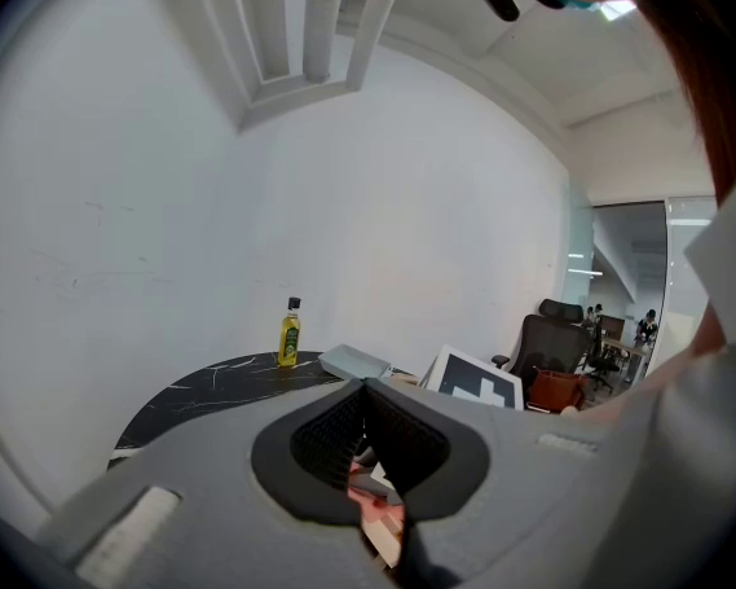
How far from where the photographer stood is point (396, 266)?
3.266 feet

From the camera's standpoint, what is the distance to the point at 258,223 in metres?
0.802

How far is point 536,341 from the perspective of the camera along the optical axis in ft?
4.073

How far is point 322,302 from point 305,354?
0.327m

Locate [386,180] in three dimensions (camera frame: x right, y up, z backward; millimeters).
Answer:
(94, 584, -907)

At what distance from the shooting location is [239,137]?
27.33 inches

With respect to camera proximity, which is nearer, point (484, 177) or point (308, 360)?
point (308, 360)

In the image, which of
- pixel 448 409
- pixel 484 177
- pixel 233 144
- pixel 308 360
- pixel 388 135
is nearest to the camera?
pixel 448 409

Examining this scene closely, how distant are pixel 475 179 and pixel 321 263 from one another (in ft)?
3.544

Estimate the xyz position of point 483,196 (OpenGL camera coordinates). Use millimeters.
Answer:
(742, 624, -1060)

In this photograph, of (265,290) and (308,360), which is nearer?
(308,360)

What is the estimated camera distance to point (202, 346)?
791 mm

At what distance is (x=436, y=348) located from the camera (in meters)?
1.145

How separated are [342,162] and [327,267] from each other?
53.1 cm

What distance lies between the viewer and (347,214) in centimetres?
89.4

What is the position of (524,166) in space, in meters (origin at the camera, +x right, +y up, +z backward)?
(1.257, 1.008, -1.128)

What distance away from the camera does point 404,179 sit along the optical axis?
36.49 inches

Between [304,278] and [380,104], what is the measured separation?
3.509 feet

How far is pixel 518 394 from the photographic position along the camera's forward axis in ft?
0.339

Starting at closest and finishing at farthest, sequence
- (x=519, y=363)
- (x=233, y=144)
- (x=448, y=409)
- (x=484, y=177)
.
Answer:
(x=448, y=409)
(x=233, y=144)
(x=484, y=177)
(x=519, y=363)

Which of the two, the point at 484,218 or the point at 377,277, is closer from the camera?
the point at 377,277

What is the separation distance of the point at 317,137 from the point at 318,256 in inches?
24.07

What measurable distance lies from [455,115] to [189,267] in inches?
67.73
